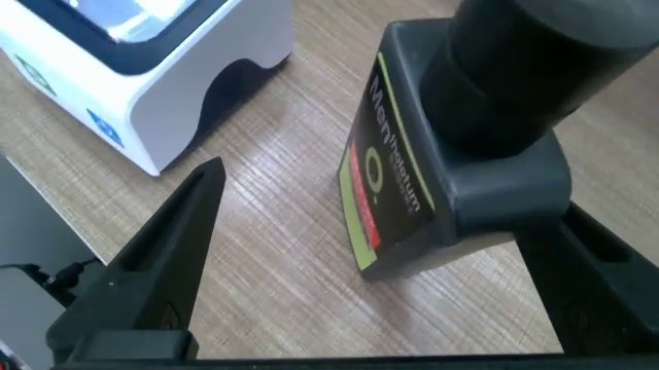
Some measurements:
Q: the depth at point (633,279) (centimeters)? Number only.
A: 7
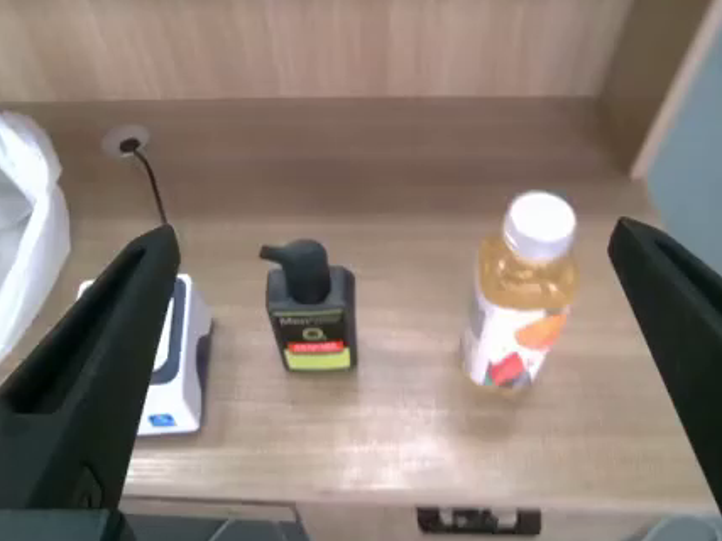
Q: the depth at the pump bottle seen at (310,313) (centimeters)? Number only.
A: 41
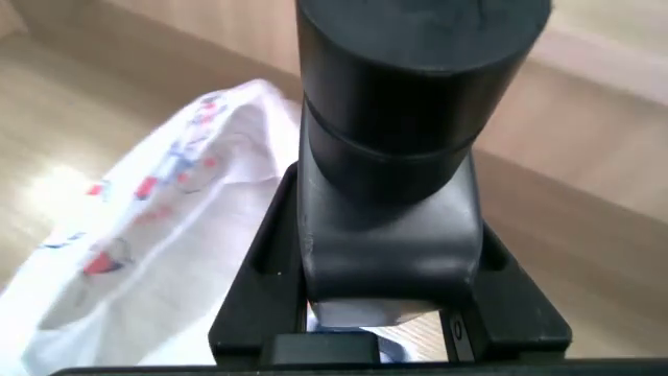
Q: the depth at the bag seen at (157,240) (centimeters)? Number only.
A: 37
